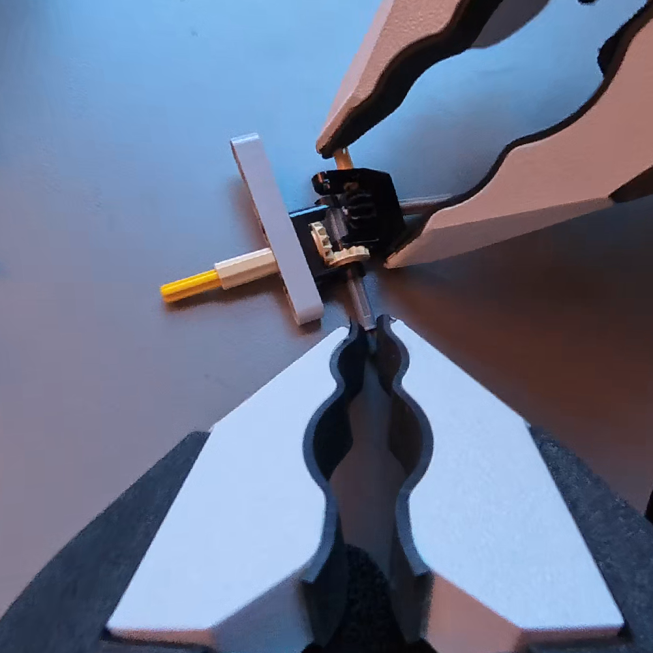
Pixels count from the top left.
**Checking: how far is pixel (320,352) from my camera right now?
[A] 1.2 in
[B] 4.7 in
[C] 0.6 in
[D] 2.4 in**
[B] 4.7 in

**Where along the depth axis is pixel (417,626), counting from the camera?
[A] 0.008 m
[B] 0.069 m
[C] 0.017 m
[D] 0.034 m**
[B] 0.069 m

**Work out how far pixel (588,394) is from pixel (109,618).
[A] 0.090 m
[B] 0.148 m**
[B] 0.148 m

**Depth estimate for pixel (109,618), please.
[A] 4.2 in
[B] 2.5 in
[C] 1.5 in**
[B] 2.5 in

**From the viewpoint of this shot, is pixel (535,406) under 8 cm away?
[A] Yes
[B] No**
[B] No

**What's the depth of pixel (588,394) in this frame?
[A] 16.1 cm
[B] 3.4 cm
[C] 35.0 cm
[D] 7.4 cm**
[A] 16.1 cm

